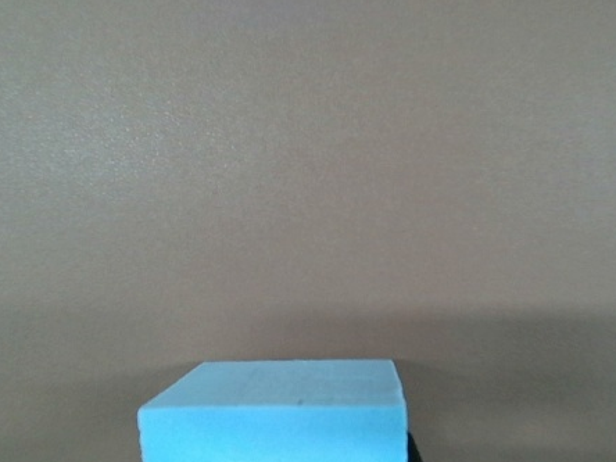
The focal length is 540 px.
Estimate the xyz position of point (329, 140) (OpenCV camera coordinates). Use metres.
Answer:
(0.007, -0.029, 0.176)

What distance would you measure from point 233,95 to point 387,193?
59 mm

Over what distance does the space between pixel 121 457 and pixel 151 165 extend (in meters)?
0.097

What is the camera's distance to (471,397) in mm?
172

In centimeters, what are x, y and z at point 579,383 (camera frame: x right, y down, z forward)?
(8.9, 5.0, 17.0)

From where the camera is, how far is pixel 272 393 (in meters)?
0.132

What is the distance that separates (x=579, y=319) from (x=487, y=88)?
0.081 metres

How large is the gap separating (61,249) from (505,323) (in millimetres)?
148

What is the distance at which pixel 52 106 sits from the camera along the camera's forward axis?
0.589 feet

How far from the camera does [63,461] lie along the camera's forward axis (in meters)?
0.177

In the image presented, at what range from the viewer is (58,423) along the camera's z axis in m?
0.177

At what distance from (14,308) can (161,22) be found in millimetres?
105

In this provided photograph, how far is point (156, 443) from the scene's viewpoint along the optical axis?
0.384 feet

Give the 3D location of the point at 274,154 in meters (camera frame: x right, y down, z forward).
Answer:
(-0.011, -0.024, 0.176)

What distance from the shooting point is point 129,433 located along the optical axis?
176 mm

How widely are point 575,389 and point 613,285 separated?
1.44 inches

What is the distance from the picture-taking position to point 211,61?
0.583ft

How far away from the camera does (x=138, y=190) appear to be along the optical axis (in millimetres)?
178
